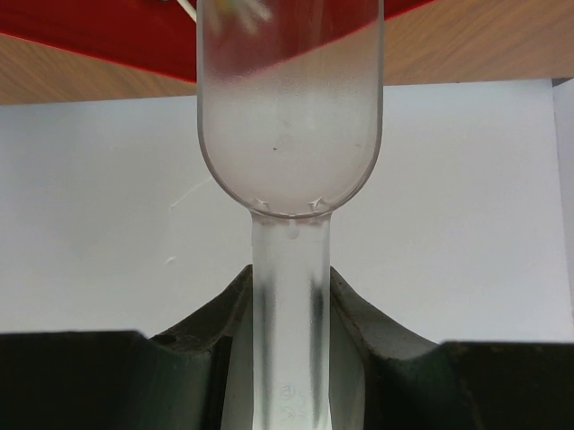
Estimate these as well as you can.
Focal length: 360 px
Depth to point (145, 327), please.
16.3 inches
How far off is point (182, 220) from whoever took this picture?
16.5 inches
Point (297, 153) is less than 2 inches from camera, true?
no
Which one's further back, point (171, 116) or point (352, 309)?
point (171, 116)
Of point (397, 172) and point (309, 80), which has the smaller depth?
point (309, 80)
